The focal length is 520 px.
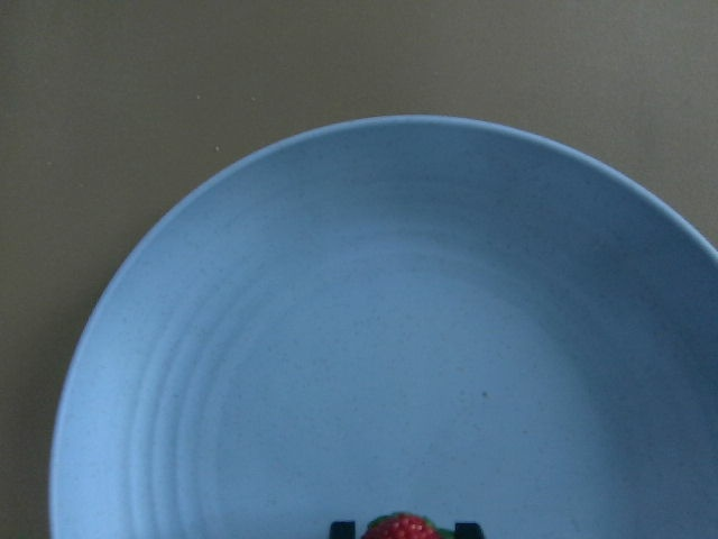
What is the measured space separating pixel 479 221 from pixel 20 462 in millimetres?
201

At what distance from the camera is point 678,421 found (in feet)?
0.511

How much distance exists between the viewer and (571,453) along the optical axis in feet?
0.544

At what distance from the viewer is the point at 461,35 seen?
0.625 ft

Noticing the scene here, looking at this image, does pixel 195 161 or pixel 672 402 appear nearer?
pixel 672 402

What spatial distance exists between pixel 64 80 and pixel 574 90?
0.675 ft

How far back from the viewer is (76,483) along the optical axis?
0.555 feet

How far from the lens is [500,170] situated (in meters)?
0.163

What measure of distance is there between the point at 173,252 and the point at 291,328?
4.8 cm

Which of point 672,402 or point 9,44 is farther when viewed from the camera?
point 9,44

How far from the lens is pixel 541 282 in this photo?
0.561 feet

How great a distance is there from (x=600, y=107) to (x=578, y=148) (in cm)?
1.6

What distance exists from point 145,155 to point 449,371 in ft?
0.479

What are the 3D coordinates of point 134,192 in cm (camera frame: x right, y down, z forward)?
(-9.1, -3.0, 20.9)

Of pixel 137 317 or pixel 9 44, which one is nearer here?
pixel 137 317

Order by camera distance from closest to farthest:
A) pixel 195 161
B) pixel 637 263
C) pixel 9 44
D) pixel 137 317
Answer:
1. pixel 637 263
2. pixel 137 317
3. pixel 195 161
4. pixel 9 44

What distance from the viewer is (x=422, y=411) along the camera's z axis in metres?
0.176

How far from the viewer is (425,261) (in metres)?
0.180

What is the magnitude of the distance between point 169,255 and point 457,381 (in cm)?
10.6

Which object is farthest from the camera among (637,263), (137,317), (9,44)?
(9,44)

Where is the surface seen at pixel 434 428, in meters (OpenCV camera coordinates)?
(0.025, 0.054, 0.174)

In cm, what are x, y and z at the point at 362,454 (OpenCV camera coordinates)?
(0.1, 6.4, 17.8)

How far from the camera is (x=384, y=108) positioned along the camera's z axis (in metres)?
0.193
